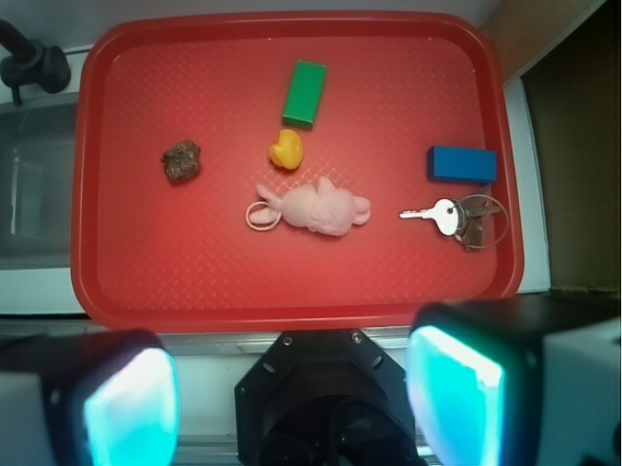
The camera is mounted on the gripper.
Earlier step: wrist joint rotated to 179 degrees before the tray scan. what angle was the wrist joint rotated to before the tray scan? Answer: 179 degrees
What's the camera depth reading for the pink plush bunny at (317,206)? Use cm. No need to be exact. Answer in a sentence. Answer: The estimated depth of the pink plush bunny at (317,206) from the camera is 28 centimeters.
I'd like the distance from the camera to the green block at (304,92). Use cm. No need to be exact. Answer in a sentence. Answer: The green block at (304,92) is at a depth of 30 centimeters.
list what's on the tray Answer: A green block, a blue block, a small yellow toy, a pink plush toy, a brown lump and a key on a ring.
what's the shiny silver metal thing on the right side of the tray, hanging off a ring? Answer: It's a key on a key ring.
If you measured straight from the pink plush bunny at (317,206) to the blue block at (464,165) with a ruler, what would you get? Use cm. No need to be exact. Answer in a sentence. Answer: The estimated distance from the blue block at (464,165) to the pink plush bunny at (317,206) is 14 centimeters.
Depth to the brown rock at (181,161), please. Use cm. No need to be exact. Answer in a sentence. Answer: As far as I can tell, the brown rock at (181,161) is 29 centimeters from the camera.
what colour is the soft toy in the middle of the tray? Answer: The soft toy is pink.
